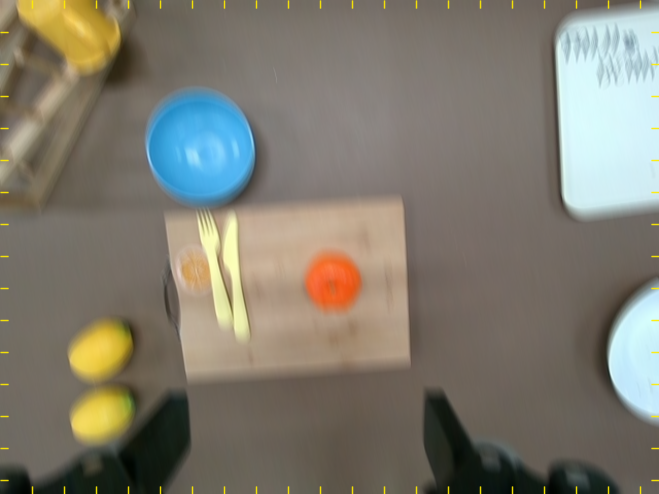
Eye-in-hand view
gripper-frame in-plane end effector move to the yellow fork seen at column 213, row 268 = 6.1 inches left / 0.2 inches up.
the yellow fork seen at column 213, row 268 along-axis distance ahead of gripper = 15.2 inches.
